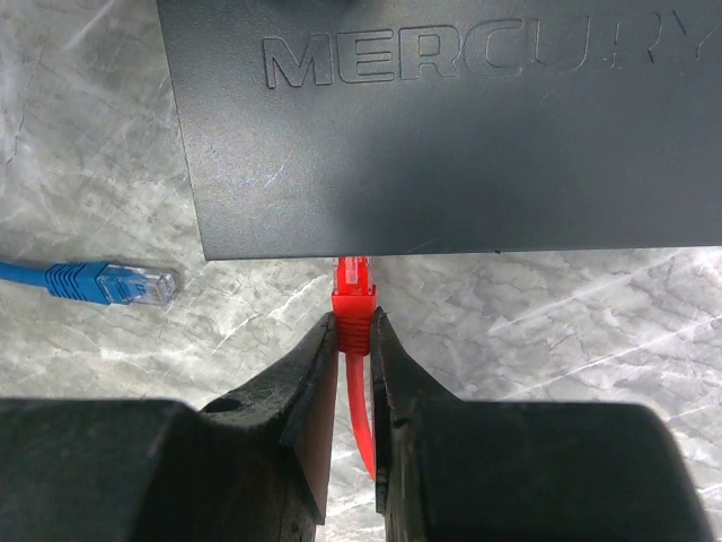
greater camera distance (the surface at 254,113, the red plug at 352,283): red plug at 352,283
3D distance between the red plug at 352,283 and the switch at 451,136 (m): 0.05
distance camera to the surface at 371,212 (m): 0.11
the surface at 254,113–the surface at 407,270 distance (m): 0.07
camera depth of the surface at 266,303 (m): 0.16
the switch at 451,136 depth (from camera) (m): 0.11
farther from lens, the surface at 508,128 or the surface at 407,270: surface at 407,270
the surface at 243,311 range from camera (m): 0.16
